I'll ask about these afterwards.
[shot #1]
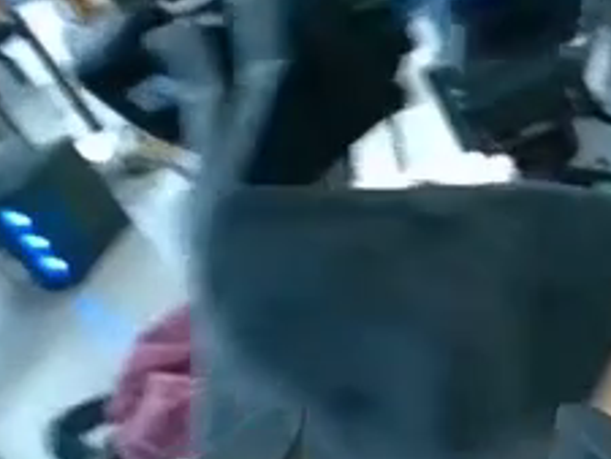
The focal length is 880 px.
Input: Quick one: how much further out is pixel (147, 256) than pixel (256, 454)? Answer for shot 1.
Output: 348.0 cm
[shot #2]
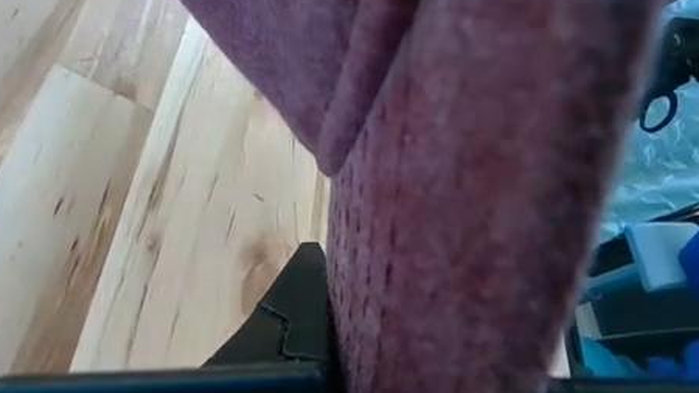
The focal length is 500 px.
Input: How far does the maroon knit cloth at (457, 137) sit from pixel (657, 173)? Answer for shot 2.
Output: 260.1 cm
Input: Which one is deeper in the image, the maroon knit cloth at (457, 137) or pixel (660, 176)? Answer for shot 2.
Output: Pixel (660, 176)
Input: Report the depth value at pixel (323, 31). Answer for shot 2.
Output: 6.8 cm
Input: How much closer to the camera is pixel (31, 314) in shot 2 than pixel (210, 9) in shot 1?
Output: 13.4 cm
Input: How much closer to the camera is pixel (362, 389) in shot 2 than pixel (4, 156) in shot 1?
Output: 360.0 cm
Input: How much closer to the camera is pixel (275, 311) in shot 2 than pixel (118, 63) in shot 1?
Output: 24.7 cm
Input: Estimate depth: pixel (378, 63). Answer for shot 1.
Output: 26.2 cm
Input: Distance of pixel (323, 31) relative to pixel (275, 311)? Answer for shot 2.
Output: 4.1 cm
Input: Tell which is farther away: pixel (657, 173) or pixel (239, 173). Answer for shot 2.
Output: Pixel (657, 173)
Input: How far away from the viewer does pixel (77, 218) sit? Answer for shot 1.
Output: 369.2 cm
